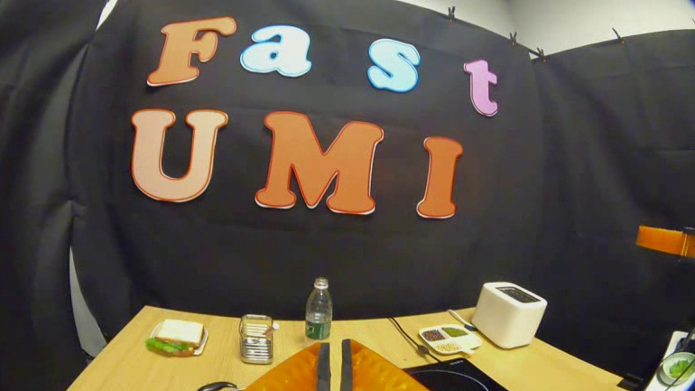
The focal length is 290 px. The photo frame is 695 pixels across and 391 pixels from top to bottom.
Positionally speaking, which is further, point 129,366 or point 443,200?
point 443,200

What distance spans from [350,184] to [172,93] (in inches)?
25.52

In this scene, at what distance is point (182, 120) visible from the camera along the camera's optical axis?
74.0 cm

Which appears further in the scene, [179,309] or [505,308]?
[179,309]

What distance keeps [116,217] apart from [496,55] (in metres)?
1.47

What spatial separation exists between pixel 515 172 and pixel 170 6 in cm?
138.8

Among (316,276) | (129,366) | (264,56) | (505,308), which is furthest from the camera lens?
(316,276)

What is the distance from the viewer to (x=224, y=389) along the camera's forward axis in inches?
15.93

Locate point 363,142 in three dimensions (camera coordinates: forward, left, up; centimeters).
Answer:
(87.1, -4.9, 18.6)

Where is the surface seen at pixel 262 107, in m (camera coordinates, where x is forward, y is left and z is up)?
(0.804, 0.253, 0.303)

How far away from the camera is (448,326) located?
0.74m

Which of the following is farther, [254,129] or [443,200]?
[443,200]

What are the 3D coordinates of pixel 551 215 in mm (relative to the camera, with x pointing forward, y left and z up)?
(937, -809, -83)

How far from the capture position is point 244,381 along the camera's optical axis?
463 mm

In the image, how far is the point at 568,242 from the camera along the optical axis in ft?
3.11

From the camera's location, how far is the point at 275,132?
0.81 metres

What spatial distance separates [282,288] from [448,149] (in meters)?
0.75

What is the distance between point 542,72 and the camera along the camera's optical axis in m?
0.84

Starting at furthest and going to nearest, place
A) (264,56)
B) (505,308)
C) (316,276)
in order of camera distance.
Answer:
(316,276)
(264,56)
(505,308)

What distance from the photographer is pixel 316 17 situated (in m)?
0.79

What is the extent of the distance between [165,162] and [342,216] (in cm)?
58.7

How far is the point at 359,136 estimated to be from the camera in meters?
0.87

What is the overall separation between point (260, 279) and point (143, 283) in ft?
1.45
